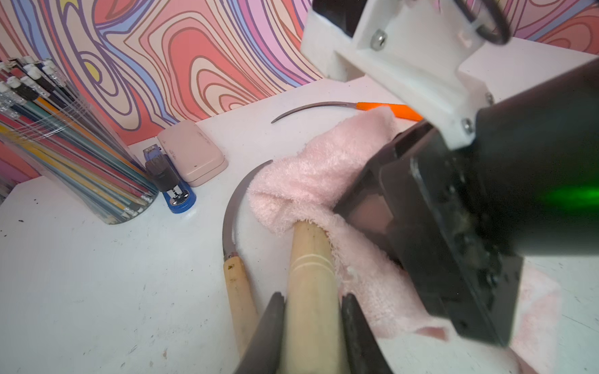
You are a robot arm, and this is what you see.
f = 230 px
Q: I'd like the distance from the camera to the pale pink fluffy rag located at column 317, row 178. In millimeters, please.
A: Close to 135 mm.
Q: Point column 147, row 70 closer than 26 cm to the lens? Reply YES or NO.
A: NO
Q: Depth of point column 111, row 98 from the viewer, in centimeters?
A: Close to 45.9 cm.
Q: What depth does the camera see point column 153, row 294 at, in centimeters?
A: 25.9 cm or so.
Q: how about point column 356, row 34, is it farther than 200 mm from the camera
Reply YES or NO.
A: NO
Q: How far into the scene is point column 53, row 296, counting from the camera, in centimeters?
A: About 28.2 cm.
